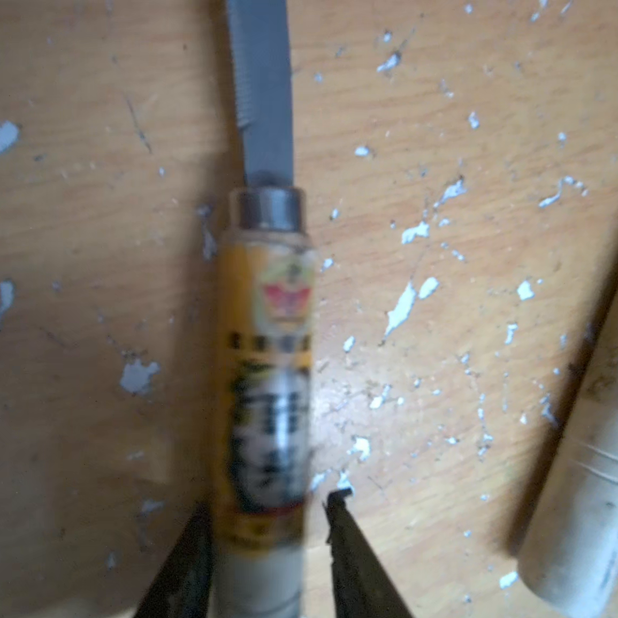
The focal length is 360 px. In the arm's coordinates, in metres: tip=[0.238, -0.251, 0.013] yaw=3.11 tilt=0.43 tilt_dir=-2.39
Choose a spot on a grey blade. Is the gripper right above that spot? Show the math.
Grey blade: at (260, 41)
Where the gripper would land: (264, 526)
Offset right in the picture ≈ -0.002 m
Offset up in the picture ≈ 0.106 m
Picture right, in the arm's axes = (cos(yaw), sin(yaw)) = (cos(3.11), sin(3.11)) = (-1.000, 0.032)
Picture up, in the arm's axes = (-sin(yaw), cos(yaw)) = (-0.032, -1.000)
Move = offset right × picture right + offset up × picture up = -0.002 × (-1.000, 0.032) + 0.106 × (-0.032, -1.000) = (-0.001, -0.106) m
Goal = tip + move = (0.238, -0.251) + (-0.001, -0.106) = (0.237, -0.357) m
Length of the move = √((-0.001)² + (-0.106)²) = 0.106 m
Lined up (within 0.02 m)? 0.106 ≥ 0.02, so no
